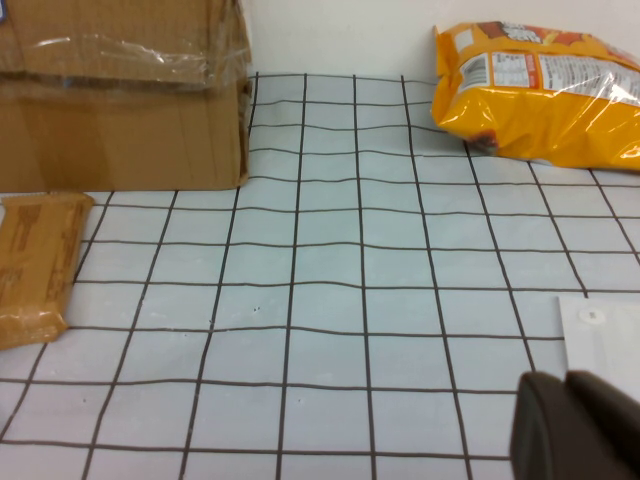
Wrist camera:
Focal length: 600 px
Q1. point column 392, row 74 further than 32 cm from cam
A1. yes

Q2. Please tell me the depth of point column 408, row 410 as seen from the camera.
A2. around 34.0 cm

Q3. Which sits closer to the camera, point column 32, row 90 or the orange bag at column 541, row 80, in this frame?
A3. point column 32, row 90

